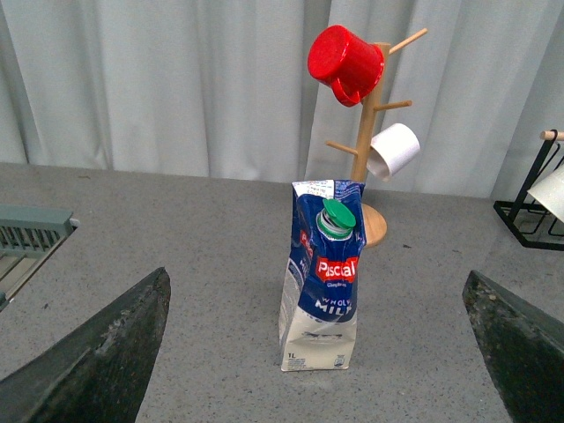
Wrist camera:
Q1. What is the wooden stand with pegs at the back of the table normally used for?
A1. It is normally used for hanging mugs.

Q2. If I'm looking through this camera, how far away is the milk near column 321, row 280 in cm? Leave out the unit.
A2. 28.5

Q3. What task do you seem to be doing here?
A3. I seem to be approaching a carton on the table to pick it up.

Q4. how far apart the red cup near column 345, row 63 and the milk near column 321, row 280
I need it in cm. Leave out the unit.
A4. 26.0

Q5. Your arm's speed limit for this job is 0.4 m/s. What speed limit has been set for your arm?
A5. 0.4 m/s

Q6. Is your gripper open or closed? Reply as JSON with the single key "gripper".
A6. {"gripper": "open"}

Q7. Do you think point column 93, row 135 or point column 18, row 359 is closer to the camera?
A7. point column 18, row 359

